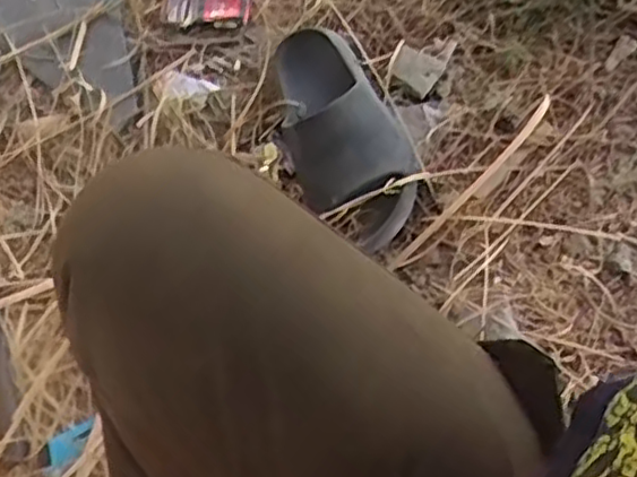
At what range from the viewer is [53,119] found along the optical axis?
0.875m

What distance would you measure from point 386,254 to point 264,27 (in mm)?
314

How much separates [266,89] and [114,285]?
20.54 inches

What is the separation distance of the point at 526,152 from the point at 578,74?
111 millimetres

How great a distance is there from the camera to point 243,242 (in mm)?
357

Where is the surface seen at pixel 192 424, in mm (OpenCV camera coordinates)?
(-62, 92, 379)

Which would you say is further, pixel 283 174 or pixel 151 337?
pixel 283 174

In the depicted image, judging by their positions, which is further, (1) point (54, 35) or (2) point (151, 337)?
(1) point (54, 35)

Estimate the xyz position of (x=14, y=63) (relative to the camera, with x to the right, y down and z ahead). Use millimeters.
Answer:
(-363, -208, 906)

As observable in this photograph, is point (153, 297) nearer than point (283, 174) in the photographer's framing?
Yes

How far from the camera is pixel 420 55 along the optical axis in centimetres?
84.3

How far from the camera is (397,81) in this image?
0.856 m

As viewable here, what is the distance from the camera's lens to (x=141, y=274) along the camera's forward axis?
35.9cm

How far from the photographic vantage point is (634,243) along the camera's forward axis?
79.0cm

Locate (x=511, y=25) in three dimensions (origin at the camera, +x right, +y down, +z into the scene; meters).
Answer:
(0.218, -0.240, 0.870)

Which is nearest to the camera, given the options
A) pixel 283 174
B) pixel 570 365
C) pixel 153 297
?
pixel 153 297

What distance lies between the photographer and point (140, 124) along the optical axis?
2.825 ft

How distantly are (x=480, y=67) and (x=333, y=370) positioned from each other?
23.41 inches

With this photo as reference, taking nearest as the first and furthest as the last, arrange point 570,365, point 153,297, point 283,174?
point 153,297 < point 570,365 < point 283,174

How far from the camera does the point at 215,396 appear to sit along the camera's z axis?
1.210 feet

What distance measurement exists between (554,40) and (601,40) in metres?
0.054

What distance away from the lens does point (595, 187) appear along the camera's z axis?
0.810 meters

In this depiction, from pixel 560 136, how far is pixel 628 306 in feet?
0.630
